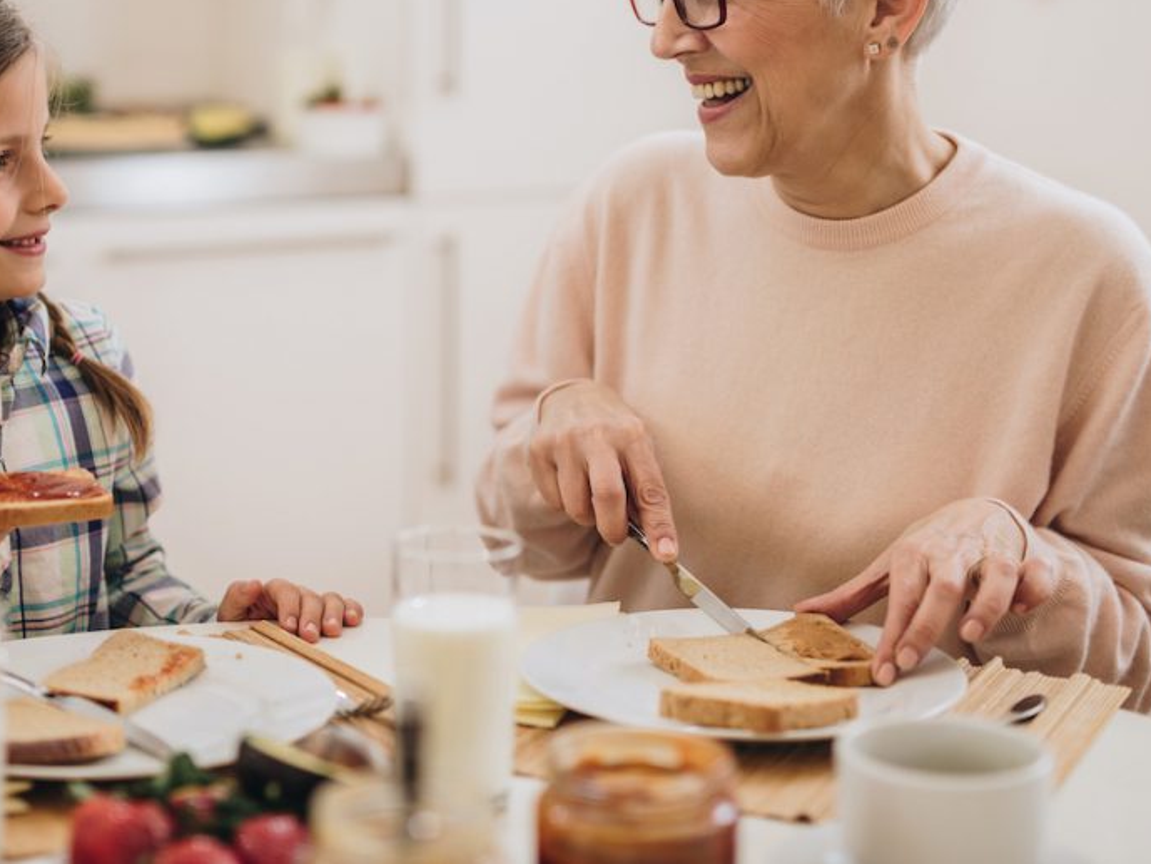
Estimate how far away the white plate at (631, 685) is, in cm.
122.1
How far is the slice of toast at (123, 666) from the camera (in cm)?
118.1
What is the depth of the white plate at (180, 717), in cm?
115.6
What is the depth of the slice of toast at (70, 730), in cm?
104.7
